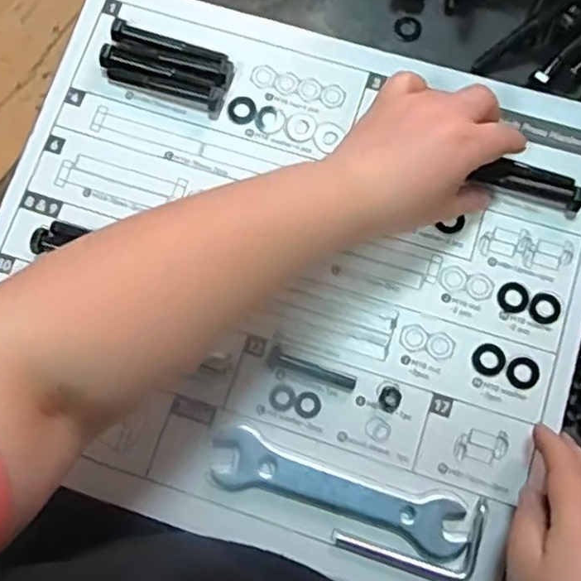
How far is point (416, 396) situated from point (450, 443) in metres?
0.033

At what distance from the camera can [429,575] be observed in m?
0.377

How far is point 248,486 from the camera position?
0.391m

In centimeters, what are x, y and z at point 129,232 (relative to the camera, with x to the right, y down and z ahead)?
(-7.3, -2.6, 29.7)

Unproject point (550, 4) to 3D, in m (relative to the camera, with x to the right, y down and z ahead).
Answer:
(0.175, -0.193, 0.447)

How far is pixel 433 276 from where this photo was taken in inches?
16.52

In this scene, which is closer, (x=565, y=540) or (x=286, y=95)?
(x=565, y=540)

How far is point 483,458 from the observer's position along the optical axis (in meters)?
0.393

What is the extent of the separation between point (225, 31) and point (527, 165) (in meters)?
0.226

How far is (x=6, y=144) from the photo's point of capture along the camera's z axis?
46.3cm

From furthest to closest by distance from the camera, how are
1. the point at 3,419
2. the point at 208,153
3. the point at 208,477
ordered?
the point at 208,153
the point at 208,477
the point at 3,419

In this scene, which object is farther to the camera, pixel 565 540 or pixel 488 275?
pixel 488 275

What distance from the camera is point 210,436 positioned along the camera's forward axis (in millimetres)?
400

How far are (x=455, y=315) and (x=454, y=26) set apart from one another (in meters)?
0.215

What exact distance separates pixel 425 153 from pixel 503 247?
0.108 metres

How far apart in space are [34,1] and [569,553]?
500mm

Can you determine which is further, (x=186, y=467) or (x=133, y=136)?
(x=133, y=136)

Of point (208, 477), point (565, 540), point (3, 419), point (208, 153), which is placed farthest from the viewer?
point (208, 153)

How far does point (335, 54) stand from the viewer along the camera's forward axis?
1.484ft

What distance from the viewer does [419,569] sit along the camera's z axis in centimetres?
37.8

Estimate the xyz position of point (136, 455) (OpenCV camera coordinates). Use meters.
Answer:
(-0.094, 0.100, 0.400)

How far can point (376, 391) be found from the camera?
405mm

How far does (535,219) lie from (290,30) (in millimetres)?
210
